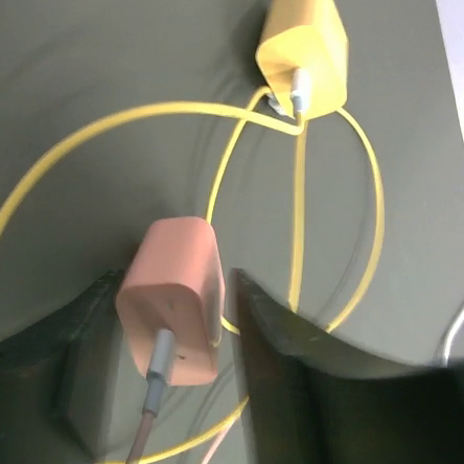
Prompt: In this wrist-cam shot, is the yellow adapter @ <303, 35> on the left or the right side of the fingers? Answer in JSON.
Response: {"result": "right"}

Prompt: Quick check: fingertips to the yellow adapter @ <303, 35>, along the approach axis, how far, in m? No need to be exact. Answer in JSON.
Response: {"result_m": 0.08}

